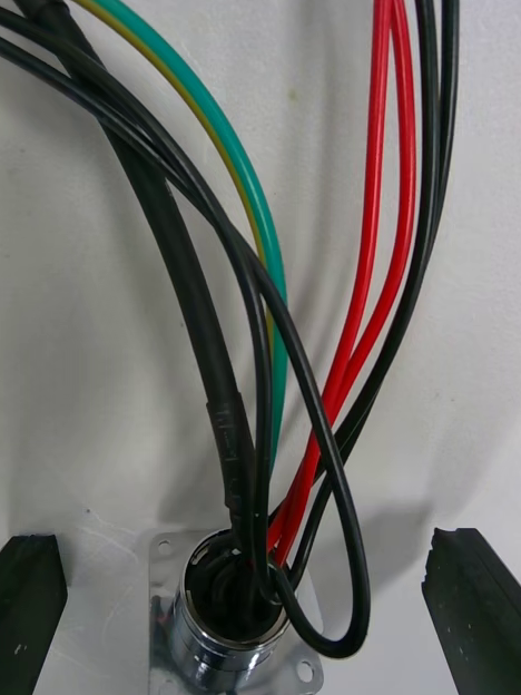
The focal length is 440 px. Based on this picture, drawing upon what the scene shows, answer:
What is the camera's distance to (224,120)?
63 millimetres

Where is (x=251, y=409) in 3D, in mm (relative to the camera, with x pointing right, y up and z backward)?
(-2, -13, -90)

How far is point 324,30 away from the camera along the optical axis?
71 mm

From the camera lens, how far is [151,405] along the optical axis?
87mm

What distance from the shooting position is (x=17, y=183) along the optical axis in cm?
7.2

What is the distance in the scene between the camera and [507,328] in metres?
0.09

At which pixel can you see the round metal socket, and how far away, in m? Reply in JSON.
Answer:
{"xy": [227, 630], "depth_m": 0.076}

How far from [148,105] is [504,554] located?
5.20 inches

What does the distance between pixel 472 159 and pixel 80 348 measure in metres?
0.08

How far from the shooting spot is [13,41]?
0.06 meters

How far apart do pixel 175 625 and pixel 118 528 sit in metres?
0.02

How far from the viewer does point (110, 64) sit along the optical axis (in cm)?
6.8

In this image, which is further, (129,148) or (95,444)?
(95,444)

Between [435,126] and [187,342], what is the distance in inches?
2.18

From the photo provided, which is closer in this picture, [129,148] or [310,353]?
[129,148]

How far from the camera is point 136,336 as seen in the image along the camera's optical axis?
8.2 cm

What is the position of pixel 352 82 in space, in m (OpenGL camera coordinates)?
(0.016, 0.045, -0.074)
